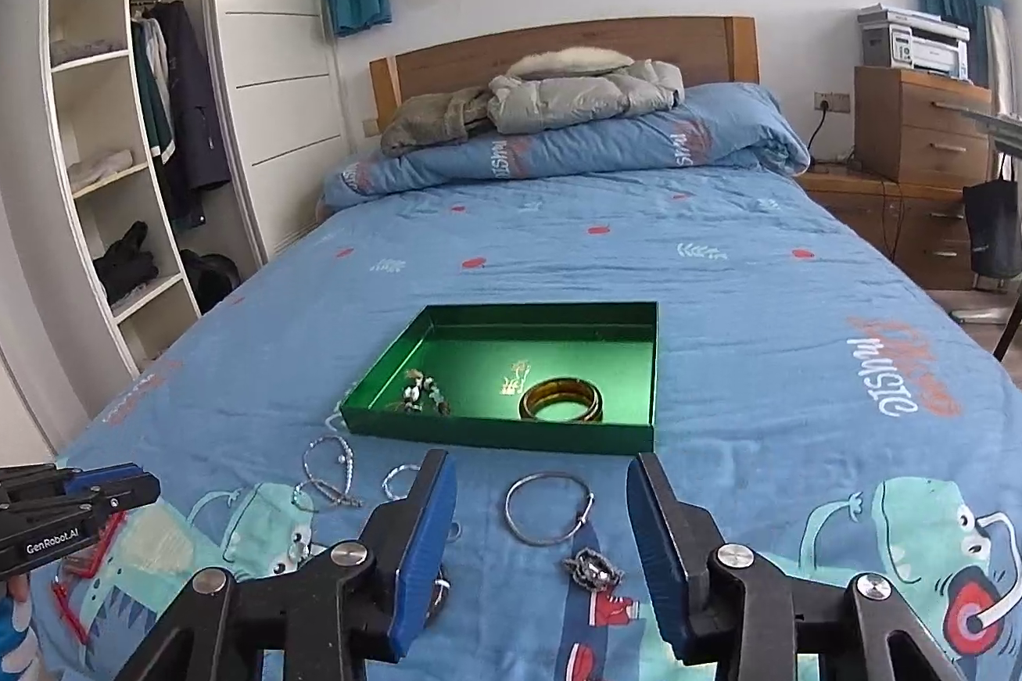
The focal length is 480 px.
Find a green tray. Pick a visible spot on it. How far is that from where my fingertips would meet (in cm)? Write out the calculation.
Where the fingertips would meet: at (546, 470), depth ≈ 12.9 cm
Green tray: at (485, 352), depth ≈ 56.1 cm
Forward = object depth - fingertip depth = 56.1 - 12.9 = 43.2 cm
Right of the fingertips ≈ -6.8 cm
Down from the fingertips ≈ -1.9 cm
Distance = sqrt(forward^2 + right^2 + down^2) = sqrt(43.2^2 + (-6.8)^2 + (-1.9)^2) = 43.8 cm
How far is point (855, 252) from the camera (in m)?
0.72
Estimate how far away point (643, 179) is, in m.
1.25
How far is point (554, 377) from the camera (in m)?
0.50
